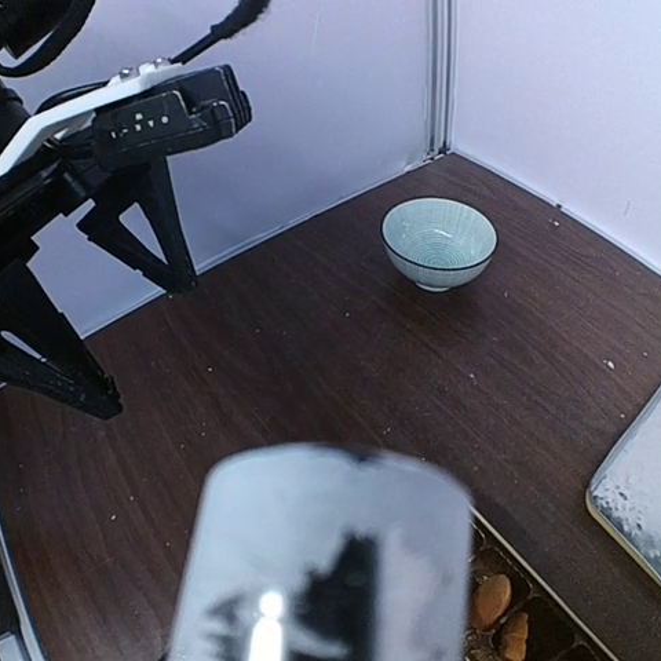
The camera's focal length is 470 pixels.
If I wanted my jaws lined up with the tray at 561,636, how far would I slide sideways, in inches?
6.0in to the right

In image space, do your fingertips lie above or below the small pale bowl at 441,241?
below

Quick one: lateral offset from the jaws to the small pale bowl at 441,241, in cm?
15.2cm to the right

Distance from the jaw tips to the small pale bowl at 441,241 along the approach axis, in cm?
39.5cm

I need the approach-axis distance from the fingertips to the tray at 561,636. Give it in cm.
4.6cm

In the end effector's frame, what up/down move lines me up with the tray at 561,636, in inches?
6.0in down

